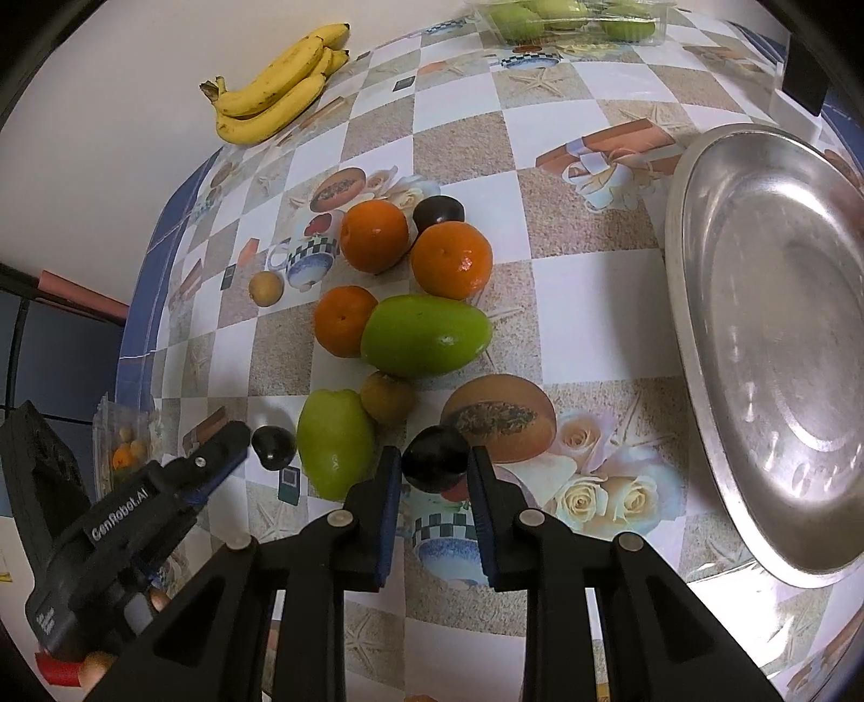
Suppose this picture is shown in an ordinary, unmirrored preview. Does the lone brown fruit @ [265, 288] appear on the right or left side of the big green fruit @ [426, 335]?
left
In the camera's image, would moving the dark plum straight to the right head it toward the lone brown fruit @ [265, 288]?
no
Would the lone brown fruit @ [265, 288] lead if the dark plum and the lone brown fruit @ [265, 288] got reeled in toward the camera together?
no
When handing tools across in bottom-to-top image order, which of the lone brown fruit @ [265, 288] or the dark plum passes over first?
the dark plum
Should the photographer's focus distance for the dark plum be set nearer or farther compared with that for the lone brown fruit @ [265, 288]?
nearer
